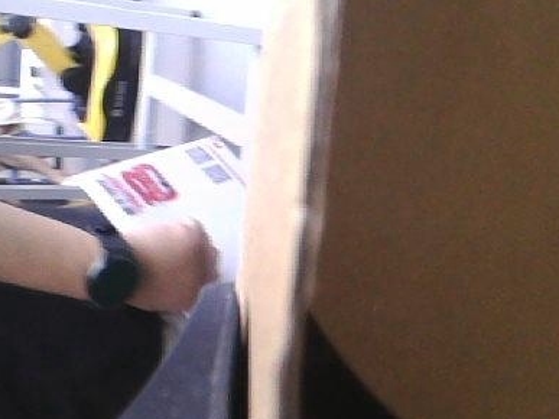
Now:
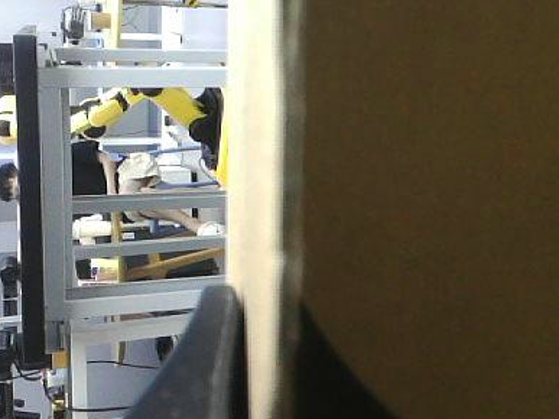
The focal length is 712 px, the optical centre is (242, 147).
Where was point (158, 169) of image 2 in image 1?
[21, 118]
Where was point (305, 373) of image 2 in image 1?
on the gripper
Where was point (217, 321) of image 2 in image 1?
on the gripper
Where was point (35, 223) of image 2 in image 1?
out of view
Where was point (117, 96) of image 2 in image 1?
out of view
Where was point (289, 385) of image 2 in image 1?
on the gripper
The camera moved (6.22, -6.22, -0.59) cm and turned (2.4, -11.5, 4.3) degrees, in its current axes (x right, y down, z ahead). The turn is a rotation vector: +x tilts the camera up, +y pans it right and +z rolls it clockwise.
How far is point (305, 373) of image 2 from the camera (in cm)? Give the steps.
Same point in image 1: it moves with the camera, so can't triangulate
Depth ~ 8.6 cm
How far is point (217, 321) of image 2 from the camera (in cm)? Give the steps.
Same point in image 1: it moves with the camera, so can't triangulate
Depth ~ 10.1 cm
